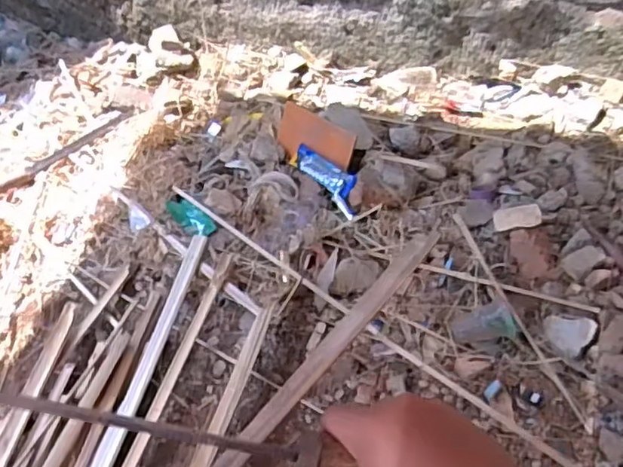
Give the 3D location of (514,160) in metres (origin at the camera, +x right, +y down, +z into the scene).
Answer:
(0.409, -0.148, 1.224)

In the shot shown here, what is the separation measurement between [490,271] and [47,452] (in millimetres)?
730

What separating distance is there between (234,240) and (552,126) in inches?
28.57

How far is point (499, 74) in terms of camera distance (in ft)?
4.567

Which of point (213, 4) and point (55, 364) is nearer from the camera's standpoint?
point (55, 364)

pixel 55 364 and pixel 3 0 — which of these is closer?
pixel 55 364

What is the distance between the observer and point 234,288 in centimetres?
103.3

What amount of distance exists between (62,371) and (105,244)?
0.890 feet

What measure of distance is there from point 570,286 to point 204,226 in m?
0.646

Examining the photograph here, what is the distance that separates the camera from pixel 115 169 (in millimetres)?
1257

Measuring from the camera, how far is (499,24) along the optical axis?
134.5cm

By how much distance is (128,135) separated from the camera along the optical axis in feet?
4.262

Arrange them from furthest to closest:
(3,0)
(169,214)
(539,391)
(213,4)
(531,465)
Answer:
(3,0)
(213,4)
(169,214)
(539,391)
(531,465)

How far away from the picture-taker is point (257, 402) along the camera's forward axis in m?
0.920

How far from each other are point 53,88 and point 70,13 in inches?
12.33

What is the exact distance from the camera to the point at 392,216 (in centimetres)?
109.2

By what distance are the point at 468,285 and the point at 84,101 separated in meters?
1.007

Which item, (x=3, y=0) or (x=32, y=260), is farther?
(x=3, y=0)

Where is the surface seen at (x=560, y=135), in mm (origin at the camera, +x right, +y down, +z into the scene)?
(531, -210, 1293)

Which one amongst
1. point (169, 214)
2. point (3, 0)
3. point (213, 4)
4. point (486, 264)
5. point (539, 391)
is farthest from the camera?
point (3, 0)

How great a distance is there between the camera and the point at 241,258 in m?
1.083

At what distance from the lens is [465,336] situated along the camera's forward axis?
954 millimetres

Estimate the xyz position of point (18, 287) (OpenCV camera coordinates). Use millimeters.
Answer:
(-543, 100, 1124)
